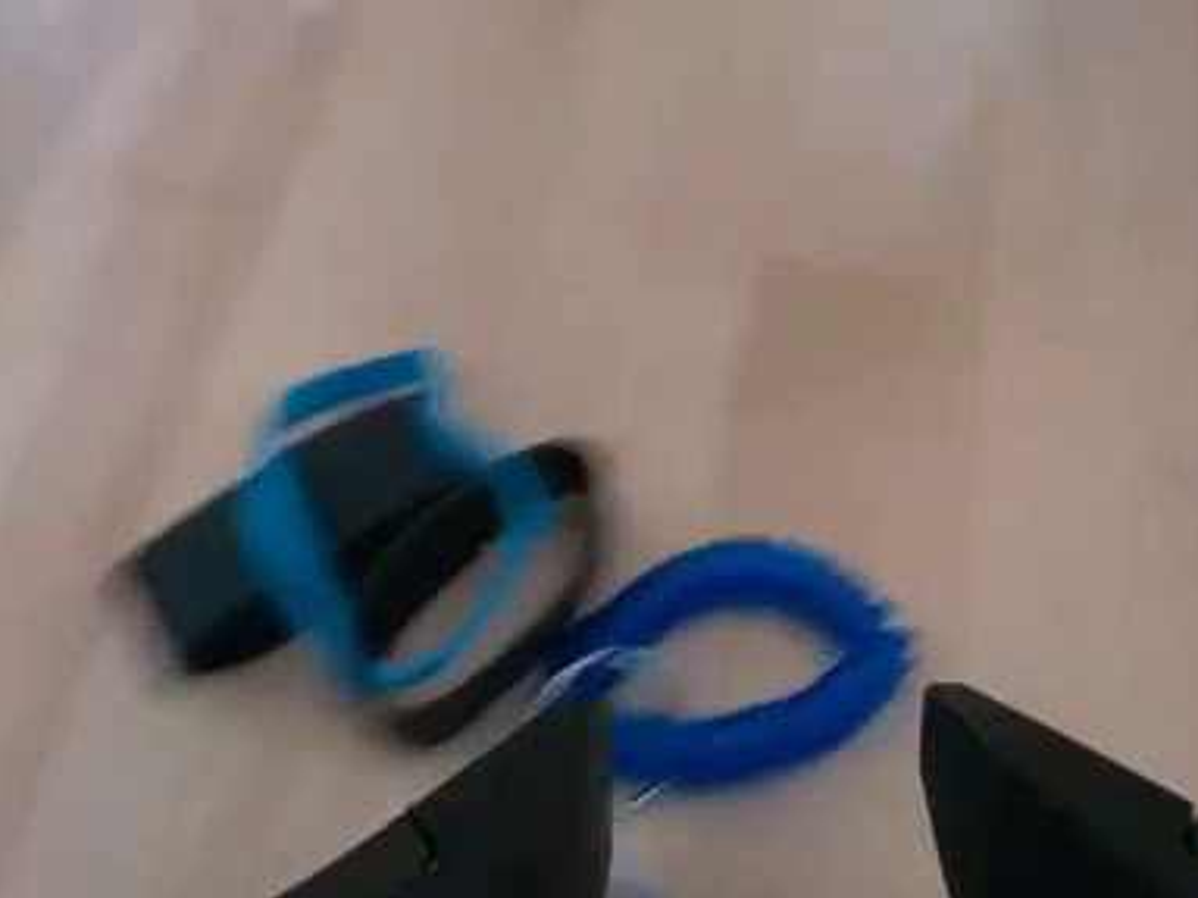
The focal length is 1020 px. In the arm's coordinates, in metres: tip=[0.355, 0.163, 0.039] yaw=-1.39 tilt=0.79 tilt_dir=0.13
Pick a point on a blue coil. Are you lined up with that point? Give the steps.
Blue coil: pixel (746, 652)
Where the gripper would land if lowered straight down: (737, 822)
Error right in the image ≈ 0.001 m
Error up in the image ≈ 0.027 m
Image right, in the arm's axes = (cos(yaw), sin(yaw)) = (cos(-1.39), sin(-1.39)) = (0.180, -0.984)
Image up, in the arm's axes = (-sin(yaw), cos(yaw)) = (0.984, 0.180)
Move = error right × image right + error up × image up = 0.001 × (0.180, -0.984) + 0.027 × (0.984, 0.180) = (0.027, 0.004) m
Goal = tip + move = (0.355, 0.163) + (0.027, 0.004) = (0.382, 0.167) m
Distance to move = √(0.027² + 0.004²) = 0.027 m
Lined up (within 0.02 m)? 0.027 ≥ 0.02, so no
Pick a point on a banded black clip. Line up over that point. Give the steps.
Banded black clip: pixel (329, 564)
Where the gripper would land if lowered straight down: (737, 822)
Error right in the image ≈ -0.062 m
Error up in the image ≈ 0.033 m
Image right, in the arm's axes = (cos(yaw), sin(yaw)) = (cos(-1.39), sin(-1.39)) = (0.180, -0.984)
Image up, in the arm's axes = (-sin(yaw), cos(yaw)) = (0.984, 0.180)
Move = error right × image right + error up × image up = -0.062 × (0.180, -0.984) + 0.033 × (0.984, 0.180) = (0.021, 0.067) m
Goal = tip + move = (0.355, 0.163) + (0.021, 0.067) = (0.376, 0.230) m
Distance to move = √(0.021² + 0.067²) = 0.070 m
Already lined up (within 0.02 m)? 0.070 ≥ 0.02, so no
